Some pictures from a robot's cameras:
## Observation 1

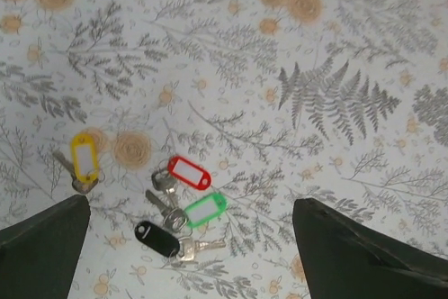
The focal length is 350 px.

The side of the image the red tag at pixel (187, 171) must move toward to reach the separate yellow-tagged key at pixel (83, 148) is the left.
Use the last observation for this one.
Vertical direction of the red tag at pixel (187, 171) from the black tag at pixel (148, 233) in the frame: up
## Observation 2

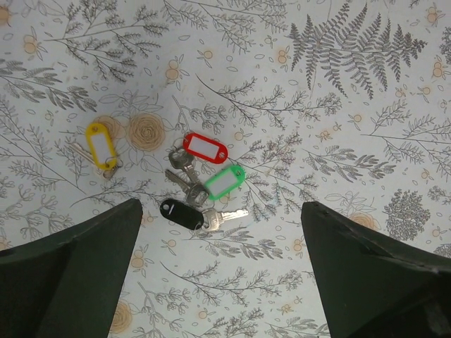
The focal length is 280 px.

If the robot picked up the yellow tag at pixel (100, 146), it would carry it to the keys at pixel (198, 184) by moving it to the right in the frame.
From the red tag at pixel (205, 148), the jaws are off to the right as seen in the photo.
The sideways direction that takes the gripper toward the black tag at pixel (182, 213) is left.
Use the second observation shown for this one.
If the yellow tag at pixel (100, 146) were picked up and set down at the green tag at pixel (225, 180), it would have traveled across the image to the right.
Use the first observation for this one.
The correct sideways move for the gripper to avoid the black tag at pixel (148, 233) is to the right.
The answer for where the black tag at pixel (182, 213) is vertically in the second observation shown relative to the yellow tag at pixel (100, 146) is down.
